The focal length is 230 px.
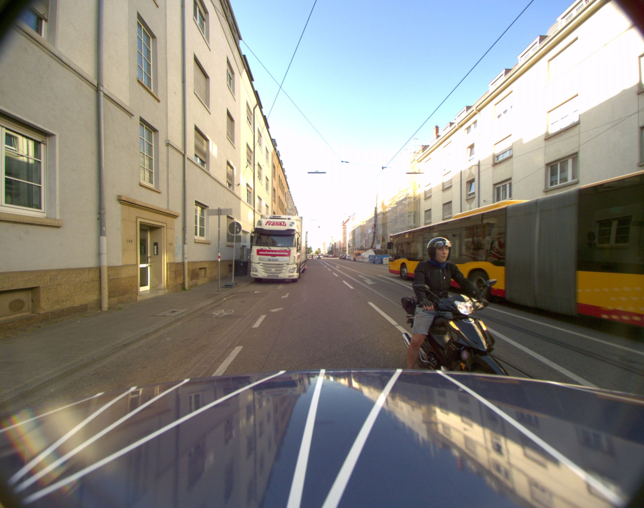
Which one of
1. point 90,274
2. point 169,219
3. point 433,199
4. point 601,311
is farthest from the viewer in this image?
point 433,199

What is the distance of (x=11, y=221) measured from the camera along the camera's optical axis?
4090mm

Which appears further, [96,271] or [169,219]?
[169,219]

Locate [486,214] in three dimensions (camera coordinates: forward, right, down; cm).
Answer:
(709, 511, -132)

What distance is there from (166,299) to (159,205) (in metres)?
3.26

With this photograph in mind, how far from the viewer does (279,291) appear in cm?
1020

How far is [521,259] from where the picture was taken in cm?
605

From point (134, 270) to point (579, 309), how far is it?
1081cm

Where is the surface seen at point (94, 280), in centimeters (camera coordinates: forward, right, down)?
(538, -545, 56)

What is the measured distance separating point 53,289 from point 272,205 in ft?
84.8

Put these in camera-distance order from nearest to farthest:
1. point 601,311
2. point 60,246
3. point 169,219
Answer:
point 601,311 → point 60,246 → point 169,219

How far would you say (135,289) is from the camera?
6.70 meters

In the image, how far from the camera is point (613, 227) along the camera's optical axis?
3.97m

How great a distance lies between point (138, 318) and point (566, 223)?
9.91 m

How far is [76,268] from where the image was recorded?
5.03 m

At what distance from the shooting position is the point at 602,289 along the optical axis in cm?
408

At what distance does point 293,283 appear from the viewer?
40.8 feet

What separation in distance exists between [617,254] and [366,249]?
5108cm

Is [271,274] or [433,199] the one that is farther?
[433,199]

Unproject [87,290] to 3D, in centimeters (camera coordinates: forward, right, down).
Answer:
(524, -546, 78)

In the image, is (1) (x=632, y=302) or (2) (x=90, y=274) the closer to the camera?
(1) (x=632, y=302)

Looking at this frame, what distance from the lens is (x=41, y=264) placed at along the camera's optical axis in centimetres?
439

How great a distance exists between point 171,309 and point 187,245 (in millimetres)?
3810
